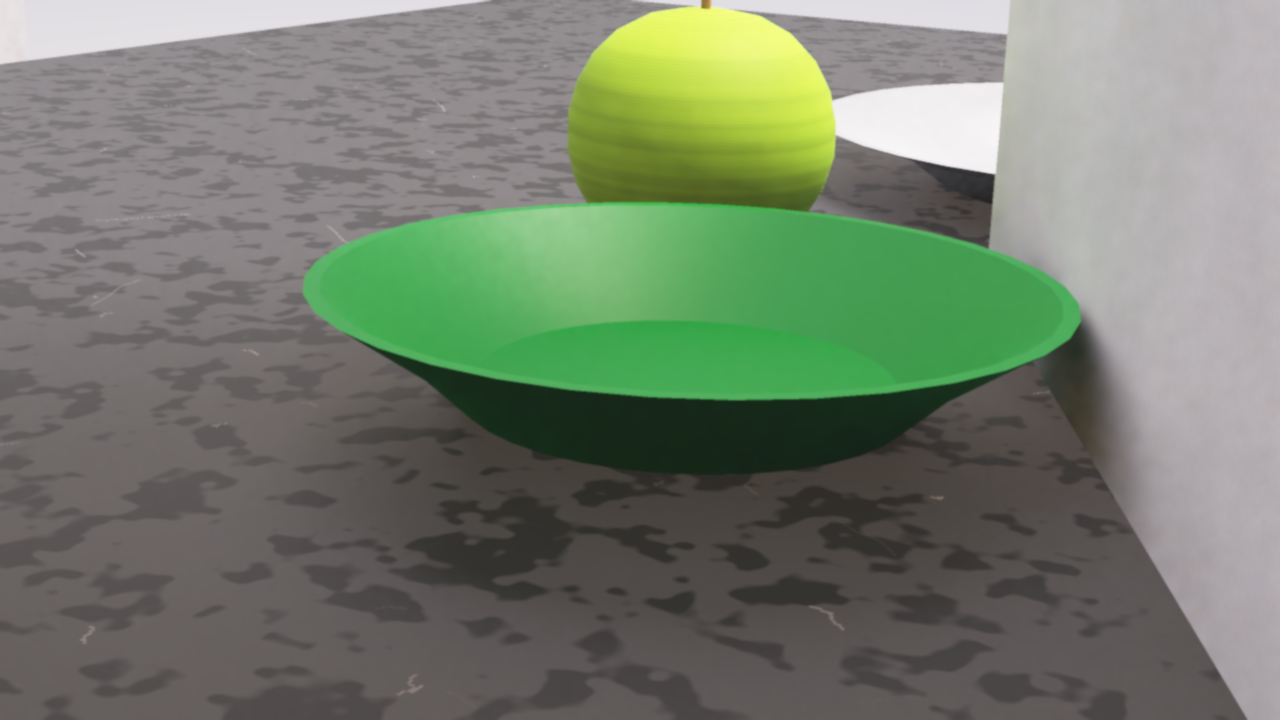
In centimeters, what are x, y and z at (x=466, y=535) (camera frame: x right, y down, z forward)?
(-2.6, 2.7, 28.4)

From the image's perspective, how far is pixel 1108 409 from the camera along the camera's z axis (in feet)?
1.032

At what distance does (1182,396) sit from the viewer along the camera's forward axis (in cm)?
26.9

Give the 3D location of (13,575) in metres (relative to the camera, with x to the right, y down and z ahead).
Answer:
(-0.088, 0.030, 0.264)

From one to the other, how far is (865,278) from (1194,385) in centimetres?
13.0

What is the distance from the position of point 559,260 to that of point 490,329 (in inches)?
1.26

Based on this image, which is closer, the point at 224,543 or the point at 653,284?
the point at 224,543

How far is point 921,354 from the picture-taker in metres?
0.358

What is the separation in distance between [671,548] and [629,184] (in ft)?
0.546

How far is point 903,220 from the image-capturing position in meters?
0.510

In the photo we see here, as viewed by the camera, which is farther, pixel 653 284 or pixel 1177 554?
pixel 653 284

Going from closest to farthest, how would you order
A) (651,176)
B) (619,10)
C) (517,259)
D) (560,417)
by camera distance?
1. (560,417)
2. (517,259)
3. (651,176)
4. (619,10)

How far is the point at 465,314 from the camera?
37.0 cm

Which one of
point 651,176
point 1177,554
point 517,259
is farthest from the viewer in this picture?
point 651,176

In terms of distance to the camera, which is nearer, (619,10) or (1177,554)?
(1177,554)

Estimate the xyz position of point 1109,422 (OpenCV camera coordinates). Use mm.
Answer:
(79, 10, 313)

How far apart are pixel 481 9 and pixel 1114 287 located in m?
0.706

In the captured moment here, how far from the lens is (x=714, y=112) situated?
423 millimetres

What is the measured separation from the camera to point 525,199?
1.710ft

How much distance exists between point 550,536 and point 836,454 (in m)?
0.057

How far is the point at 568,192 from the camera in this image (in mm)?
532

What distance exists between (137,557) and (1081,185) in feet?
0.590

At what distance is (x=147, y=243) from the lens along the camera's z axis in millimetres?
458
